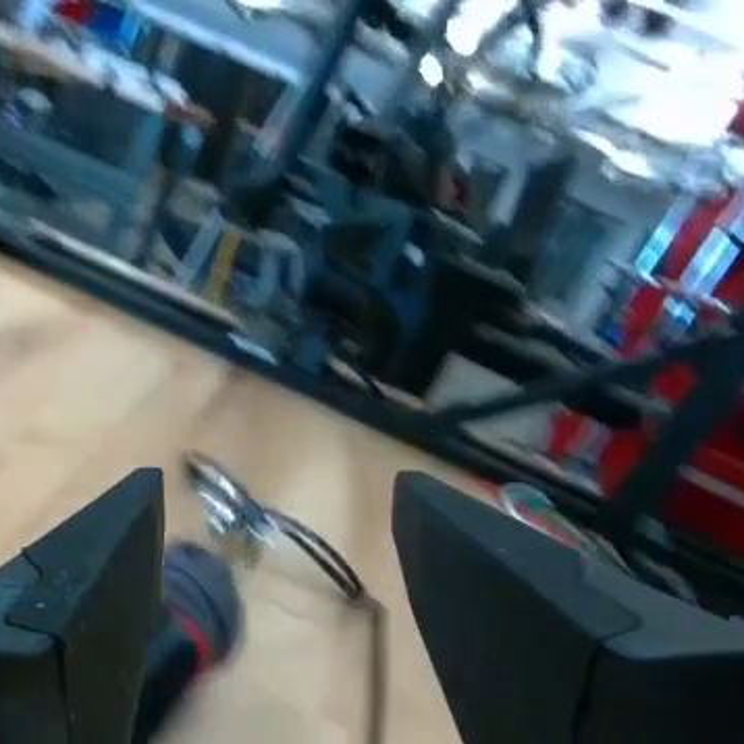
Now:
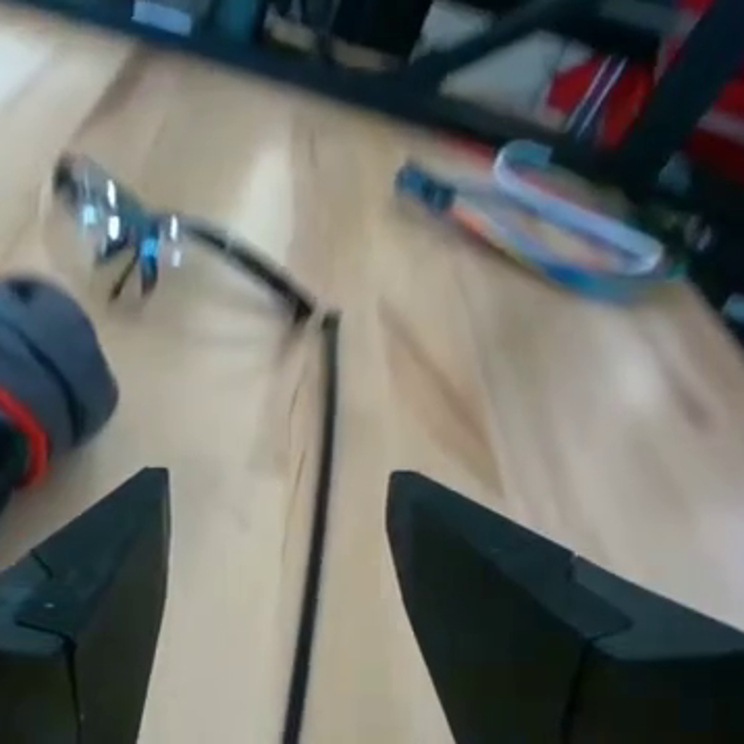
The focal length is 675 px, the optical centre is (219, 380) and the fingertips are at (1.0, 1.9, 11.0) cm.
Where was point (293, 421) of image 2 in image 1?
[351, 686]
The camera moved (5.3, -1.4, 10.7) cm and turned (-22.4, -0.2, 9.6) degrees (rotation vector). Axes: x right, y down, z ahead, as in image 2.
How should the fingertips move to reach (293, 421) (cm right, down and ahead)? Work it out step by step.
Same point in image 1: (351, 686)
Lens distortion: small
Corrected for the turn = (351, 686) rotated by (22.4, 0.2, -9.6) degrees = (366, 381)
Parallax in x = 366 - 293 = 73 px
Pixels from centre = 366 - 219 = 147 px
Depth = (focal length · move right - pixels from centre · move ahead) / parallax = (675 · 5.3 - 147 · 10.7) / 73 = (3577.5 - 1572.9) / 73 = 2004.6 / 73 = 27.5 cm
Right of the camera = (x - centre x) · depth / focal length = (293 - 219) · 27.5 / 675 = 3.0 cm
Down from the camera = (y - centre y) · depth / focal length = (421 - 380) · 27.5 / 675 = 1.7 cm
From the fingertips = (right, down, depth) - fingertips = (3.0, 1.7, 27.5) - (1.0, 1.9, 11.0) = (2.0, -0.2, 16.5) cm
Between the fingers? no
